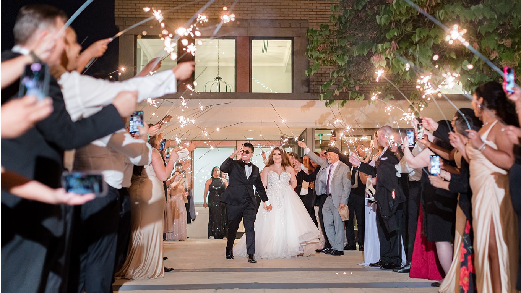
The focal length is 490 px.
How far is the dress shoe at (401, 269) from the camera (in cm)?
703.9
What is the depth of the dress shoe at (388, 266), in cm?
730.9
